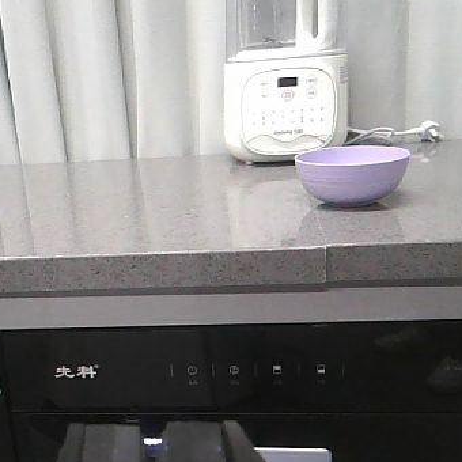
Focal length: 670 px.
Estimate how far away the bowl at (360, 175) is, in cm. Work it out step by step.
Actual size: about 11.7 cm
Edge pixels: (299, 175), (402, 175)
Size in the image = 402 - 299 = 103 px
Depth = focal length * actual size / size in the image = 670 * 11.7 / 103 = 76.1 cm
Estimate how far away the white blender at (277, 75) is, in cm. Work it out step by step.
Actual size: about 19.3 cm
Edge pixels: (224, 75), (347, 75)
Size in the image = 347 - 224 = 123 px
Depth = focal length * actual size / size in the image = 670 * 19.3 / 123 = 105.1 cm
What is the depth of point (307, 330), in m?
0.736
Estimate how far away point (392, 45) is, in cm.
120.8
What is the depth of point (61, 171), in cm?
124.1
